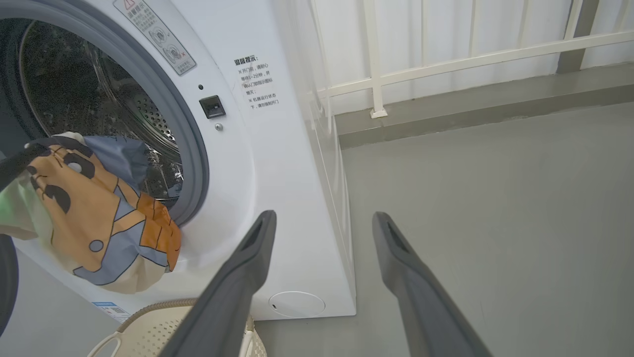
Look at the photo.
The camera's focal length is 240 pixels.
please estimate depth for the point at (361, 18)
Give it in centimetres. The distance from the camera to the point at (361, 18) is 85.8 centimetres.
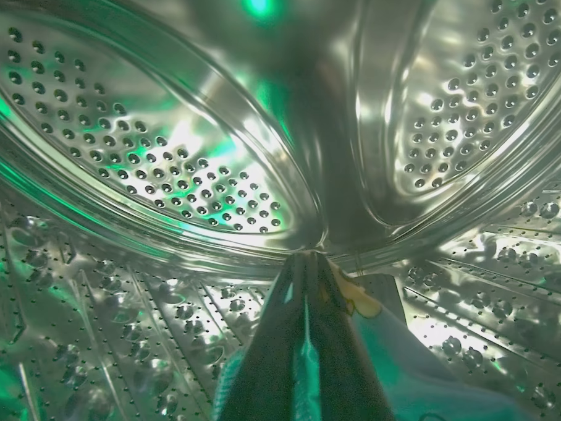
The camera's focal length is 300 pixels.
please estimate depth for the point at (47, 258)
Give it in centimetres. The distance from the camera to the point at (47, 258) is 25.3 centimetres.
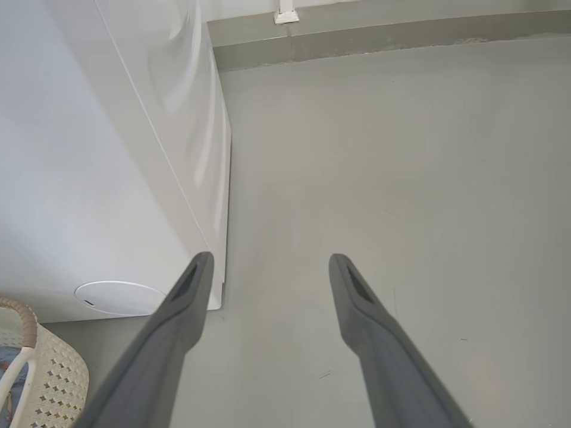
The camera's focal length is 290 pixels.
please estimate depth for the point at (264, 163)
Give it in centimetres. The distance from the camera to the point at (264, 163) is 57.2 centimetres.
